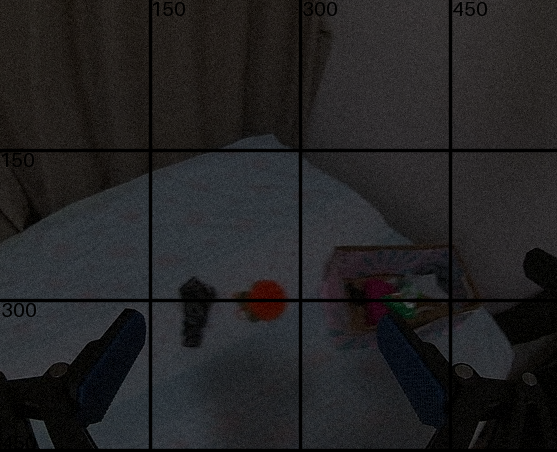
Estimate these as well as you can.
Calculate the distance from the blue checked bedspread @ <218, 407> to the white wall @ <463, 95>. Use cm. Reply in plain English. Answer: They're about 85.8 centimetres apart.
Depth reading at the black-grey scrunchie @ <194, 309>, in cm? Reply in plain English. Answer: Roughly 49.1 centimetres.
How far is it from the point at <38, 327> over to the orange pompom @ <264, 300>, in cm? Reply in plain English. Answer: roughly 54.1 centimetres
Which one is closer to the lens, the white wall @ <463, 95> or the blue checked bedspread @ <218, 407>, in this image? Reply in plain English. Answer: the blue checked bedspread
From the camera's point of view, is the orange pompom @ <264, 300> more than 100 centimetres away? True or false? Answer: False.
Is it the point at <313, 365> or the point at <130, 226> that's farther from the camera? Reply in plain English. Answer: That's the point at <130, 226>.
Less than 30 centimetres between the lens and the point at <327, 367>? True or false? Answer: False.
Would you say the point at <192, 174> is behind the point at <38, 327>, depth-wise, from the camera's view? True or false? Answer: True.
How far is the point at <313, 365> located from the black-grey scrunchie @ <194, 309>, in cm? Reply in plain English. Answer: About 25.3 centimetres.
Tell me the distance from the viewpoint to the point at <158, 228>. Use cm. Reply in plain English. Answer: I'd say 63.4 centimetres.
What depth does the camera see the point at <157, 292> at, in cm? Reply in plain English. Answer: Maybe 53.7 centimetres.
